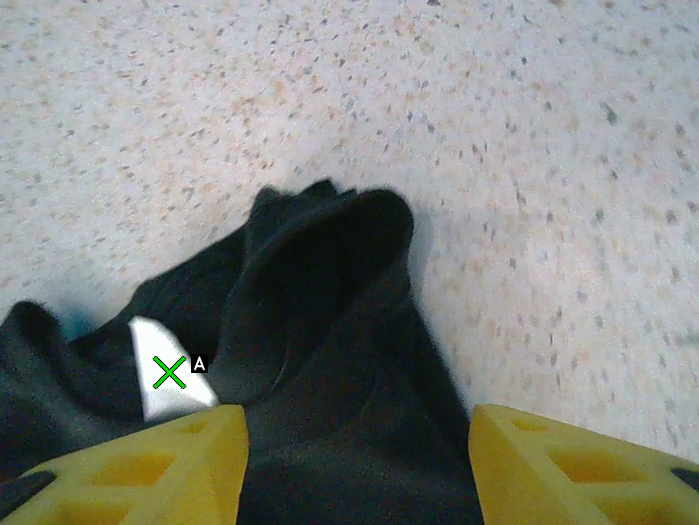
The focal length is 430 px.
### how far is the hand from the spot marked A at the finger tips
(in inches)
3in.

